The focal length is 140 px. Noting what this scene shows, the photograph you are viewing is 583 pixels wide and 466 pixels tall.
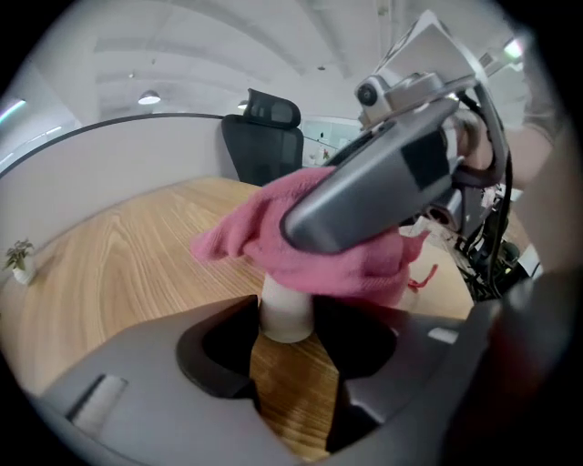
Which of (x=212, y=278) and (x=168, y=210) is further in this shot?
(x=168, y=210)

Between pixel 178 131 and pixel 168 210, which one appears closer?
pixel 168 210

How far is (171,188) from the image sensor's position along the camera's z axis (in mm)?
353

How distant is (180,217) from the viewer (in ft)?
0.72

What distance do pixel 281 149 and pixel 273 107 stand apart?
0.744 feet

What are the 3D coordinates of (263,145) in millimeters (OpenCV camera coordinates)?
(-122, -426, 608)

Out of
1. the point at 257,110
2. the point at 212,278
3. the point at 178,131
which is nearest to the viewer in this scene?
the point at 212,278

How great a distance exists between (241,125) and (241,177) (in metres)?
0.24

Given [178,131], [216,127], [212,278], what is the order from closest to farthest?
1. [212,278]
2. [178,131]
3. [216,127]

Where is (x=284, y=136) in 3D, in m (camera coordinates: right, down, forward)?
(-0.022, -0.536, 0.689)

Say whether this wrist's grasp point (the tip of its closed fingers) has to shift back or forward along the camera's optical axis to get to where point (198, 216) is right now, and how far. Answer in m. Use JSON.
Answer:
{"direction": "forward", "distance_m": 0.120}

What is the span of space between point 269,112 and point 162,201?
630 millimetres

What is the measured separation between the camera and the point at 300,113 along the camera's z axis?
2.071ft

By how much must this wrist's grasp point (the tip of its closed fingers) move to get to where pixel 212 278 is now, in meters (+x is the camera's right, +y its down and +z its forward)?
(-0.088, -0.003, 0.020)

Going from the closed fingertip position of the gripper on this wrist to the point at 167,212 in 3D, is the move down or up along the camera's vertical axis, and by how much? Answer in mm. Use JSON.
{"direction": "up", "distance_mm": 92}

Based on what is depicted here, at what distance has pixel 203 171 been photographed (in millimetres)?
490

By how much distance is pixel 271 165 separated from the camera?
66.8 centimetres

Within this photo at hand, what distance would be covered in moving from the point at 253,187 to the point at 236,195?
0.08 m

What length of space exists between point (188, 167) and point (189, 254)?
1.523 feet

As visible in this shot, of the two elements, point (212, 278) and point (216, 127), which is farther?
point (216, 127)

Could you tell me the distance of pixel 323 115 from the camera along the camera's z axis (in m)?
3.81

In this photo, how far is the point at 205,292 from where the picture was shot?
0.381 feet

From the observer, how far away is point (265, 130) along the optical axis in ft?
1.95

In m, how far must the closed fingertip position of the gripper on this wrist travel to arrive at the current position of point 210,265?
0.10

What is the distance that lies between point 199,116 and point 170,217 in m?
0.45

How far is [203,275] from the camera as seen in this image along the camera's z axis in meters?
0.13

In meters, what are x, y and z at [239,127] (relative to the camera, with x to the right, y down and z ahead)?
(-0.215, -0.452, 0.497)
